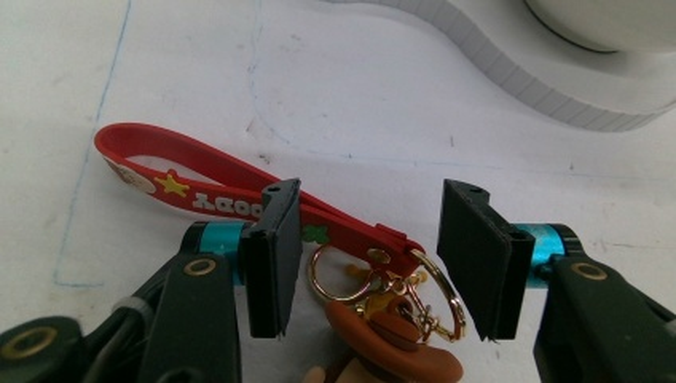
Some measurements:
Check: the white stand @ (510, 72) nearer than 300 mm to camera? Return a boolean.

true

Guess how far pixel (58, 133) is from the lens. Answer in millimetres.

121 mm

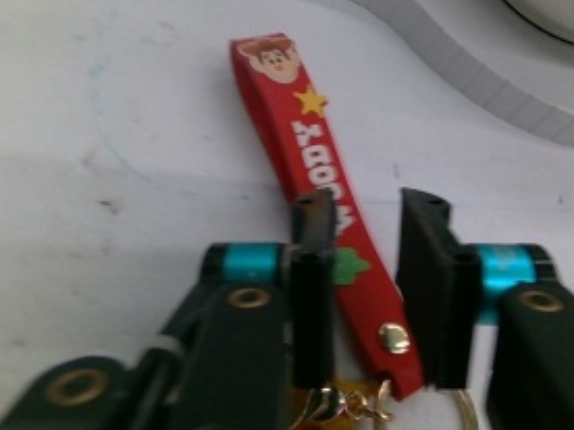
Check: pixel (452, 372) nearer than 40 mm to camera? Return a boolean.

false

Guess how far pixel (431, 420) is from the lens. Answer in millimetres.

112 mm

